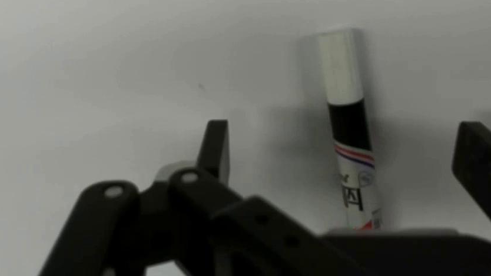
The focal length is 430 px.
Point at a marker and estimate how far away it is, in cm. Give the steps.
Location: (336, 42)
Endpoints: (333, 133), (368, 128)
Size in the image = √((368 - 333)² + (133 - 128)²) = 35 px
Real size ≈ 1.5 cm
Depth = focal length · real size / size in the image = 430 · 1.5 / 35 = 18.4 cm
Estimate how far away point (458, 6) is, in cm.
17.7
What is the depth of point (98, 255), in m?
0.087
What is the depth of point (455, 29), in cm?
18.0
